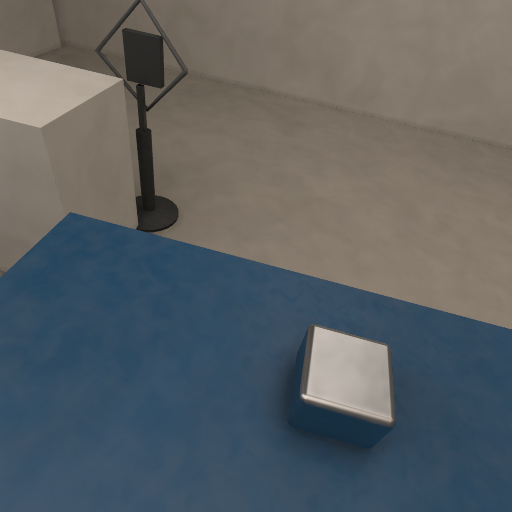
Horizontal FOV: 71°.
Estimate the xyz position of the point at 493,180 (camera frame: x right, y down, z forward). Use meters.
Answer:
(2.218, -0.705, 3.323)

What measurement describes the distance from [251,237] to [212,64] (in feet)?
9.176

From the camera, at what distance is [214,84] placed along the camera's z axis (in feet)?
13.300

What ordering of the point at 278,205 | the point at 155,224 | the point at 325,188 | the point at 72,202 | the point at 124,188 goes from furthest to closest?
1. the point at 325,188
2. the point at 278,205
3. the point at 155,224
4. the point at 124,188
5. the point at 72,202

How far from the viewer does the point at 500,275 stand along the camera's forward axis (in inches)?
91.35

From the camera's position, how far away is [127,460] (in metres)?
0.493

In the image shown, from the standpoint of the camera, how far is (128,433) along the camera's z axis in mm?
517

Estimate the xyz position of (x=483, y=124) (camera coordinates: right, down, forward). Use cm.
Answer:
(246.0, -142.2, 384.7)

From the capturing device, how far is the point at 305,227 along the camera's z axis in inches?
93.82

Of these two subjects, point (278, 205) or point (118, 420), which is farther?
point (278, 205)

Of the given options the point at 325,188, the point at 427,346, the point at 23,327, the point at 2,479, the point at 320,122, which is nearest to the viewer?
the point at 2,479

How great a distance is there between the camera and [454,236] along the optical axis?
2.565 metres

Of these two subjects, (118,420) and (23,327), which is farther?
(23,327)

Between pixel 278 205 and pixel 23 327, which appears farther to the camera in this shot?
pixel 278 205

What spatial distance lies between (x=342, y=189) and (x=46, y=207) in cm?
208.9

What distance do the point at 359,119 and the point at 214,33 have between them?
1828 millimetres

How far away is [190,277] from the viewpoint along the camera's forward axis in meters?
0.750

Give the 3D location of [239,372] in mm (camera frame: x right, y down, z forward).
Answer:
(-28, 200, 611)

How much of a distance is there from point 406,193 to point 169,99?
2440 millimetres

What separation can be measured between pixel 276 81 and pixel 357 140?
1240 mm

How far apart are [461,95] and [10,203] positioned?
414.4cm

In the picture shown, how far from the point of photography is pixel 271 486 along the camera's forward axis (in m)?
0.495

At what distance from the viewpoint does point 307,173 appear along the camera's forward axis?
2.907 meters
